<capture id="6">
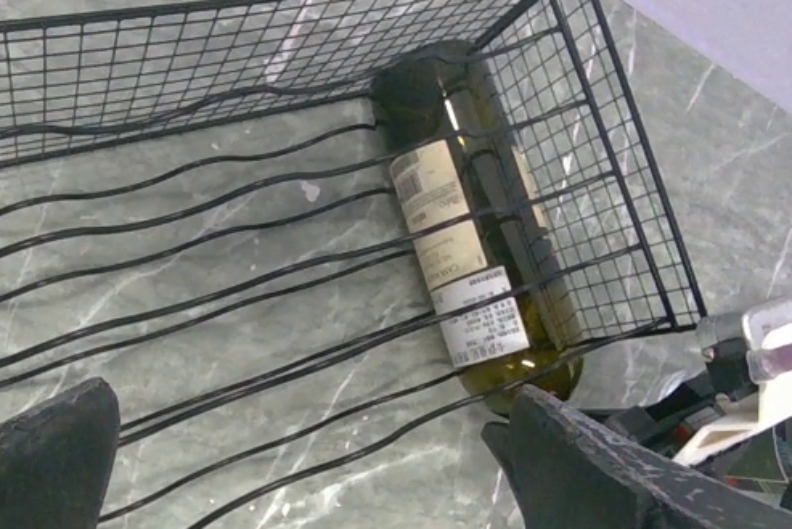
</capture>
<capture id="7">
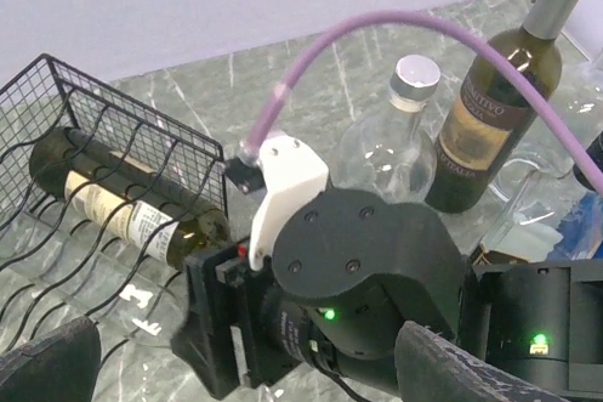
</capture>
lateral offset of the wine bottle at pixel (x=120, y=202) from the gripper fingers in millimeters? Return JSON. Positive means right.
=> {"right_mm": -135}
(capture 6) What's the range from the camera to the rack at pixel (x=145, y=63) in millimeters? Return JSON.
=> {"result_mm": 401}
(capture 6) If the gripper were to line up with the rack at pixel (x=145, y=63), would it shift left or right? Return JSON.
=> {"result": "left"}
